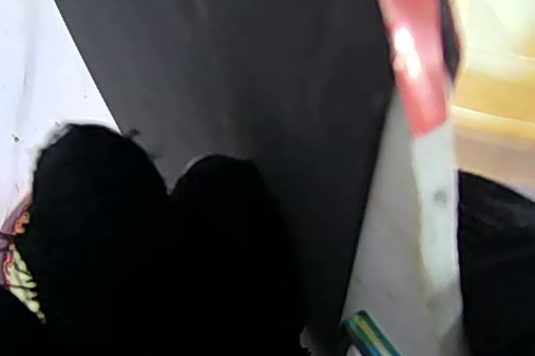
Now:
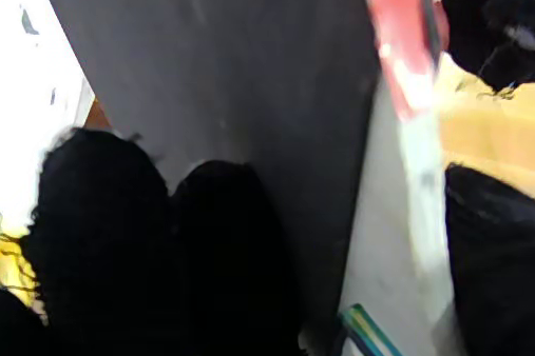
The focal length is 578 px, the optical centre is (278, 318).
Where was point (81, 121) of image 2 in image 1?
hidden
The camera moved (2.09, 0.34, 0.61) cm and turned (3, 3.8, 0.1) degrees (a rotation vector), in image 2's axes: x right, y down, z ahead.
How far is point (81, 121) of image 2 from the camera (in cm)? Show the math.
In image 1: hidden, so can't triangulate
Estimated depth: about 45.2 cm
